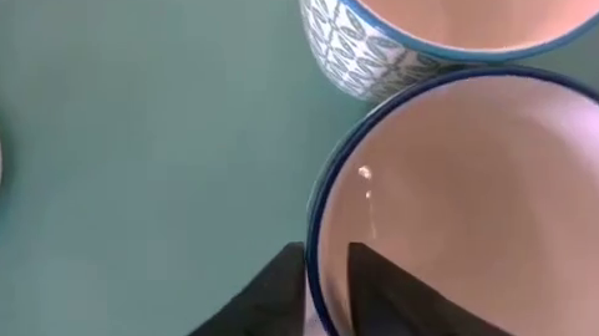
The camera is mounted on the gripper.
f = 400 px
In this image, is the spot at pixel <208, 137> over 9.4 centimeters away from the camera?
yes
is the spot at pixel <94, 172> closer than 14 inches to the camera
yes
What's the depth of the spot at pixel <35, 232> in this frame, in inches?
about 7.3 inches
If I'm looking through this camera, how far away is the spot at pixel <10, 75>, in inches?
about 7.3 inches
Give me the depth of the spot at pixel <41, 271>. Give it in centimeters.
about 18.5 centimeters
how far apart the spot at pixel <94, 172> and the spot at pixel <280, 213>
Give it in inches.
about 3.5 inches
